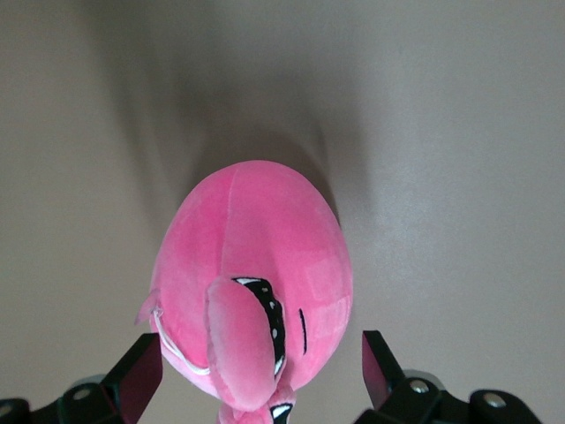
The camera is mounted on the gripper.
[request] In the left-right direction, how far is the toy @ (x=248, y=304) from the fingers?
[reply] For the toy @ (x=248, y=304): 0.006 m left.
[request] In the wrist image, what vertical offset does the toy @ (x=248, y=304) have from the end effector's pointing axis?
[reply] That's 0.019 m up, gripper frame.
